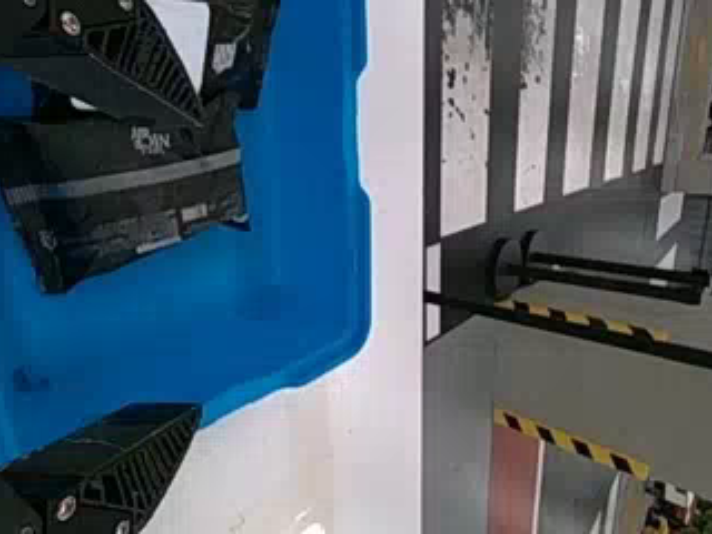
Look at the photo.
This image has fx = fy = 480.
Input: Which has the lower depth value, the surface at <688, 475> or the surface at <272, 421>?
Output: The surface at <272, 421>.
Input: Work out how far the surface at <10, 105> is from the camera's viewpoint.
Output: Roughly 24.0 centimeters.
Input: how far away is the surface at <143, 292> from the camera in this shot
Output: Roughly 31.4 centimeters.
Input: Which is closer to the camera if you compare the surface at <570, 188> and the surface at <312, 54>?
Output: The surface at <312, 54>.
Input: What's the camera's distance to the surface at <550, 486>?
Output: Roughly 378.8 centimeters.
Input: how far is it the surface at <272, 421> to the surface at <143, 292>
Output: Roughly 16.5 centimeters.
